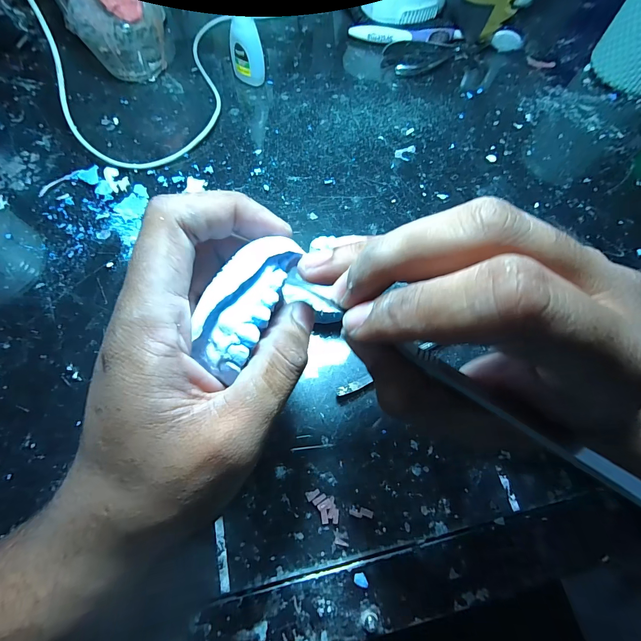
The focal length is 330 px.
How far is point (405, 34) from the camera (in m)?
0.357
